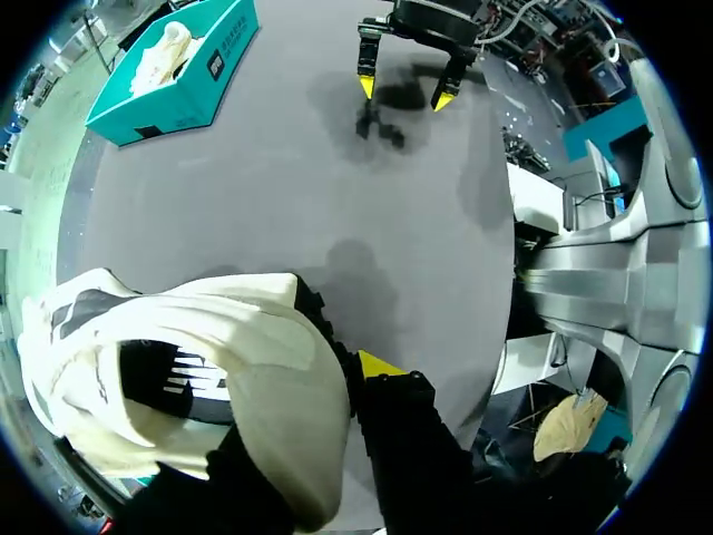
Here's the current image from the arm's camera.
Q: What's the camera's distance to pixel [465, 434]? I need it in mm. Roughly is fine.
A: ~383 millimeters
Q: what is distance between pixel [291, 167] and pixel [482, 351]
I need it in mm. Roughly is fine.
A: ~483 millimeters
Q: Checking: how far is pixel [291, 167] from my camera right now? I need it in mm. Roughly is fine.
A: ~350 millimeters
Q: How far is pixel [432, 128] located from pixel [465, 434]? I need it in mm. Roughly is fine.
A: ~651 millimeters
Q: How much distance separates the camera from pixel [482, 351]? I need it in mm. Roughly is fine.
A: ~386 millimeters
